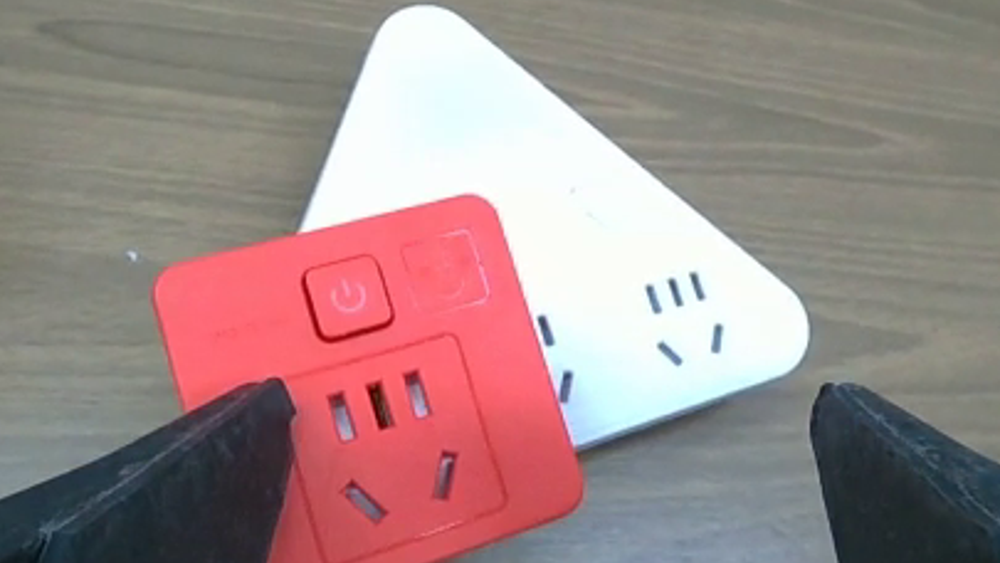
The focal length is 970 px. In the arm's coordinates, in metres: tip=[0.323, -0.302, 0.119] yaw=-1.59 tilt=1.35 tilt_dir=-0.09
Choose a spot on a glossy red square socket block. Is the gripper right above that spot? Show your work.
Glossy red square socket block: pixel (393, 324)
Spot straight below the gripper: (527, 439)
Error right in the picture ≈ -0.024 m
Error up in the picture ≈ 0.017 m
Picture right, in the arm's axes = (cos(yaw), sin(yaw)) = (cos(-1.59), sin(-1.59)) = (-0.019, -1.000)
Picture up, in the arm's axes = (-sin(yaw), cos(yaw)) = (1.000, -0.019)
Move = error right * picture right + error up * picture up = -0.024 * (-0.019, -1.000) + 0.017 * (1.000, -0.019) = (0.017, 0.024) m
New position = tip + move = (0.323, -0.302) + (0.017, 0.024) = (0.340, -0.278) m
Length of the move = sqrt(0.017^2 + 0.024^2) = 0.029 m
Lined up (within 0.02 m)? 0.029 >= 0.02, so no
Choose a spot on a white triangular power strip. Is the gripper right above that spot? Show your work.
White triangular power strip: pixel (662, 322)
Spot straight below the gripper: (527, 439)
Error right in the picture ≈ 0.045 m
Error up in the picture ≈ 0.050 m
Picture right, in the arm's axes = (cos(yaw), sin(yaw)) = (cos(-1.59), sin(-1.59)) = (-0.019, -1.000)
Picture up, in the arm's axes = (-sin(yaw), cos(yaw)) = (1.000, -0.019)
Move = error right * picture right + error up * picture up = 0.045 * (-0.019, -1.000) + 0.050 * (1.000, -0.019) = (0.049, -0.046) m
New position = tip + move = (0.323, -0.302) + (0.049, -0.046) = (0.372, -0.348) m
Length of the move = sqrt(0.049^2 + (-0.046)^2) = 0.067 m
Lined up (within 0.02 m)? 0.067 >= 0.02, so no
